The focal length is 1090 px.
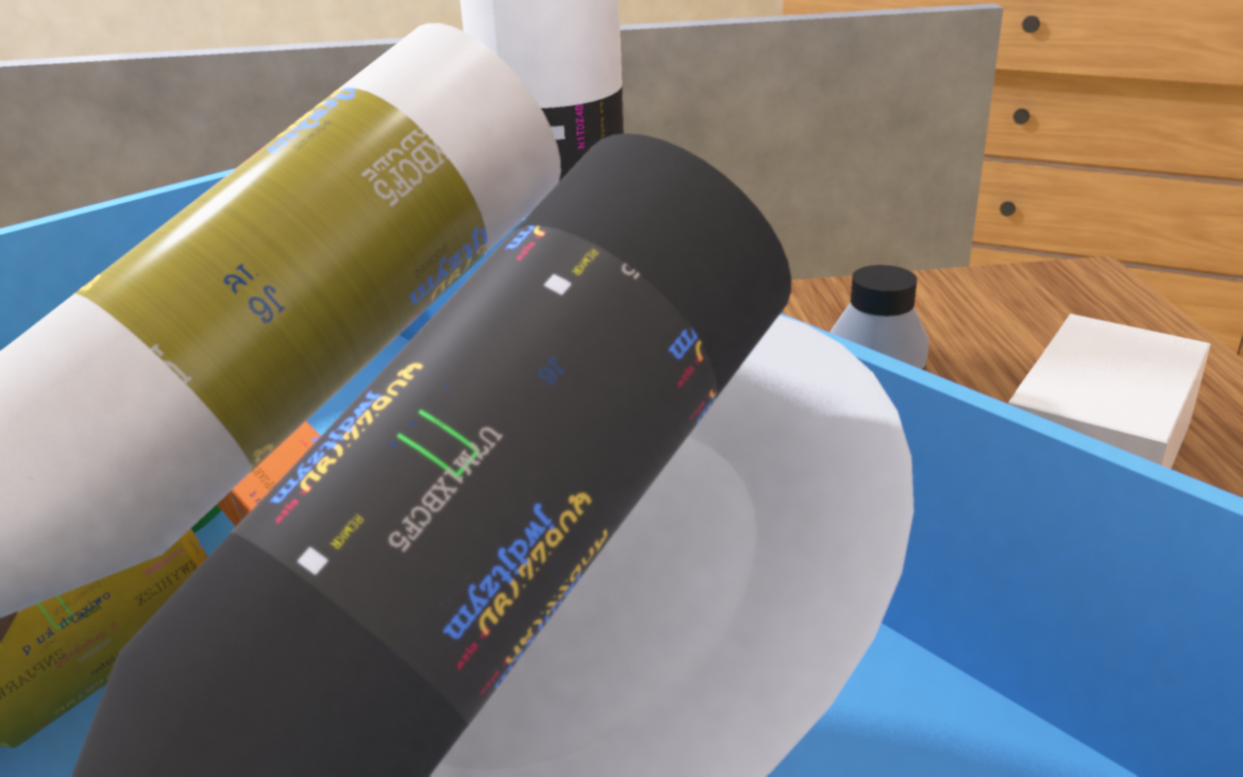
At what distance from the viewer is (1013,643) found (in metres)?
0.403

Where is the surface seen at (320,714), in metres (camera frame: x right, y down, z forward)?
(-0.064, 0.069, 0.231)

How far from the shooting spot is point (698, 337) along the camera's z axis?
287 mm

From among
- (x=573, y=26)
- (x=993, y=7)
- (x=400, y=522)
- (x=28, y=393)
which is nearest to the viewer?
(x=400, y=522)

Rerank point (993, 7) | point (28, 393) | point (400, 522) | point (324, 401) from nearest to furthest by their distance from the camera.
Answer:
1. point (400, 522)
2. point (28, 393)
3. point (324, 401)
4. point (993, 7)

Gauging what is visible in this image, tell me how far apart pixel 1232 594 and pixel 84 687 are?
389mm

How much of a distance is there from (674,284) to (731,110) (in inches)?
28.32

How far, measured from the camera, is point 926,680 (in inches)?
16.73

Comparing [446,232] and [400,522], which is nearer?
[400,522]

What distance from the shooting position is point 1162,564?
344 millimetres

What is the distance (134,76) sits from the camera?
2.947 ft

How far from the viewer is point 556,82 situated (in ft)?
1.935

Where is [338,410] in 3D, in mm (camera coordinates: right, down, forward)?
(-161, 12, 621)

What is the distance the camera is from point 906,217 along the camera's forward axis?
1031mm

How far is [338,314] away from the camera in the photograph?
339 millimetres

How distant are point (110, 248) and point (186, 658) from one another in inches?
16.86

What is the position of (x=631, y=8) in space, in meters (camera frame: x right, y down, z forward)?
(0.033, -1.229, 3.522)

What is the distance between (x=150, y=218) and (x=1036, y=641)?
49.7 cm

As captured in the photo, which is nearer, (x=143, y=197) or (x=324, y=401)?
(x=324, y=401)

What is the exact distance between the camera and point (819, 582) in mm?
294

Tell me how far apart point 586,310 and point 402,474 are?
6.2 centimetres

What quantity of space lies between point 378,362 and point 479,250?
0.307 m
